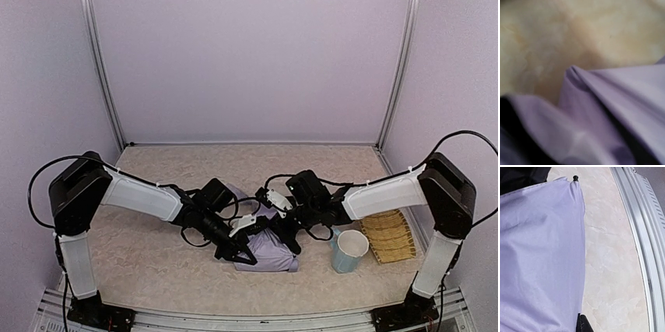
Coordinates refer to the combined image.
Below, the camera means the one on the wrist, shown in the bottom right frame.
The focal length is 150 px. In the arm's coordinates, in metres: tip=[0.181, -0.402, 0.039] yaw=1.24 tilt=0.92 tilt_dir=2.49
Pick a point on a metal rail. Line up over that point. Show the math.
Metal rail: at (650, 272)
Where the gripper would land: (549, 317)
Error right in the image ≈ 0.153 m
Error up in the image ≈ 0.049 m
Image right, in the arm's axes = (cos(yaw), sin(yaw)) = (cos(1.24), sin(1.24)) = (0.325, 0.946)
Image up, in the arm's axes = (-sin(yaw), cos(yaw)) = (-0.946, 0.325)
Move = error right * image right + error up * image up = 0.153 * (0.325, 0.946) + 0.049 * (-0.946, 0.325) = (0.003, 0.161) m
Target = tip + move = (0.181, -0.402) + (0.003, 0.161) = (0.184, -0.241) m
Distance to move = sqrt(0.003^2 + 0.161^2) = 0.161 m
Lined up before moving (within 0.02 m)? 0.161 >= 0.02, so no
